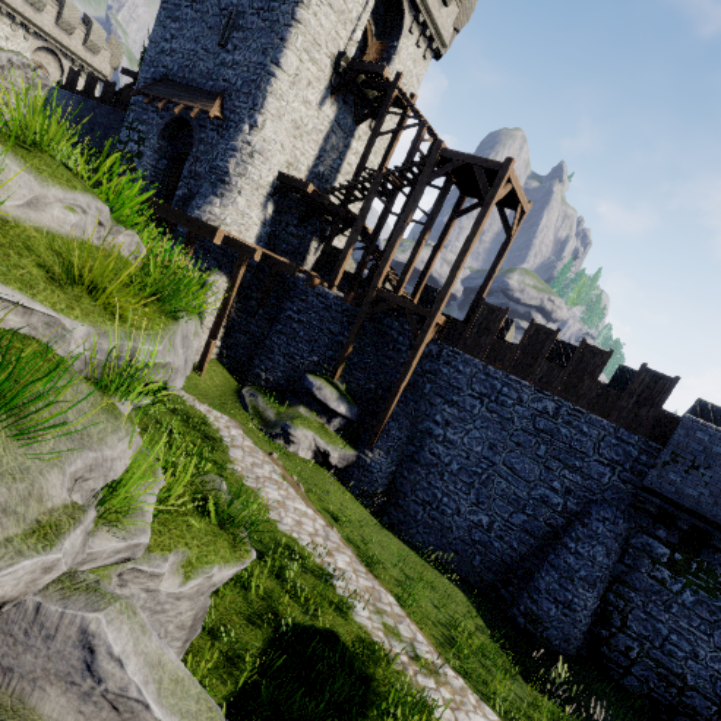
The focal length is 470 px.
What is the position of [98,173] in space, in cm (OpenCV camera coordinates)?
(-347, -244, 630)

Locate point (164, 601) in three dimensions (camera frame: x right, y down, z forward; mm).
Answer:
(-2079, 2565, 4649)

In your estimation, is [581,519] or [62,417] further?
[581,519]

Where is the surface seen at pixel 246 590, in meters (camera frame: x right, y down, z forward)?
(-2.06, 4.15, 7.98)

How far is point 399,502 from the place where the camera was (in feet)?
64.4

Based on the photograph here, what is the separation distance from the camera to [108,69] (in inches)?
1640

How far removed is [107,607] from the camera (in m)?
2.75

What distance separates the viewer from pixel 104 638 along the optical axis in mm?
2683

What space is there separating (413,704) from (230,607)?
3.41m

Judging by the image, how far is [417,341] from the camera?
1878cm

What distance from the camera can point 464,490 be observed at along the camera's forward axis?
1842 cm

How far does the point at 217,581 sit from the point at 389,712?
396 cm

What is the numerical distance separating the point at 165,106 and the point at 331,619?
24991 mm

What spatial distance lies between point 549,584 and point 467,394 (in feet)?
24.2

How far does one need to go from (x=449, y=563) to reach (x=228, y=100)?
2216cm

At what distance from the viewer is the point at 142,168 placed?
948 inches

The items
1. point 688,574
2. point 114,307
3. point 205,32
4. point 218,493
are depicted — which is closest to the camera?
point 114,307

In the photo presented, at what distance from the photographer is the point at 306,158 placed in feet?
77.7

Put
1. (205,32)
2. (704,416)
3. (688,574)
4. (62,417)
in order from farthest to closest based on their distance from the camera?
(205,32) > (704,416) > (688,574) > (62,417)

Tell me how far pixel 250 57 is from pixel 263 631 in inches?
894

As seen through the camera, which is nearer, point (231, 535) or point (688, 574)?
point (231, 535)

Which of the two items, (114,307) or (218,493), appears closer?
(114,307)

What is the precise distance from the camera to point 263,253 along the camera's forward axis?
2238cm
